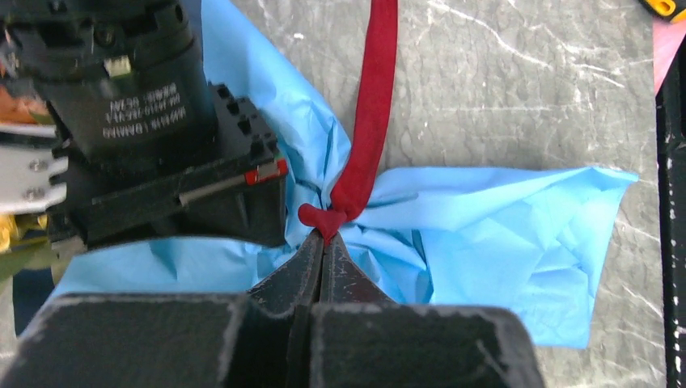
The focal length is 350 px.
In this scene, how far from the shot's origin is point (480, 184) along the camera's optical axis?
222 mm

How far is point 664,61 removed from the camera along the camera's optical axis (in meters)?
0.269

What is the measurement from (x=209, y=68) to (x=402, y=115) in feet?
0.462

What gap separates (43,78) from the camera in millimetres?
112

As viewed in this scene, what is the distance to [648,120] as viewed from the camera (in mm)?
264

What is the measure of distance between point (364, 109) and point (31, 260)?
24.8 centimetres

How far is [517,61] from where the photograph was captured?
0.273 metres

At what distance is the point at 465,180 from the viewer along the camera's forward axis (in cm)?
23.0

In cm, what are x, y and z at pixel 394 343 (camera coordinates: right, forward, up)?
(0.5, 3.1, -1.3)

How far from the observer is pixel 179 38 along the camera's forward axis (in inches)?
4.88

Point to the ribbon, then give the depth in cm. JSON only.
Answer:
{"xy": [374, 106], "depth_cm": 26.6}

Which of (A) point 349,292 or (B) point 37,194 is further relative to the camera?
(B) point 37,194

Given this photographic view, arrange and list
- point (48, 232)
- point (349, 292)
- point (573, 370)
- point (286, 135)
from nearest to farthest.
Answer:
point (349, 292) → point (48, 232) → point (286, 135) → point (573, 370)

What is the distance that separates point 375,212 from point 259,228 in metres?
0.071

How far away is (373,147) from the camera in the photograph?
254 millimetres

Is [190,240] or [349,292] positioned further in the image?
[190,240]

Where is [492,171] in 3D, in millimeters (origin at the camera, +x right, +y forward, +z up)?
(99, 230, 16)

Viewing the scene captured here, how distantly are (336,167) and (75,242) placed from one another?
12.9cm
